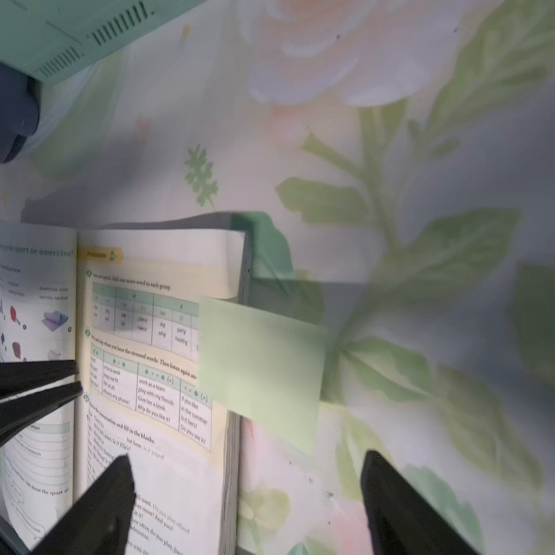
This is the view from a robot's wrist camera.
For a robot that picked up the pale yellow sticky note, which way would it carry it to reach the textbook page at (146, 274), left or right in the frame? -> Left.
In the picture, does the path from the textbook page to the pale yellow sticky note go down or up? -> Down.
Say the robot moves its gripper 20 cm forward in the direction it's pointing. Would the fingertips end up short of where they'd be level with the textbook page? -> No.
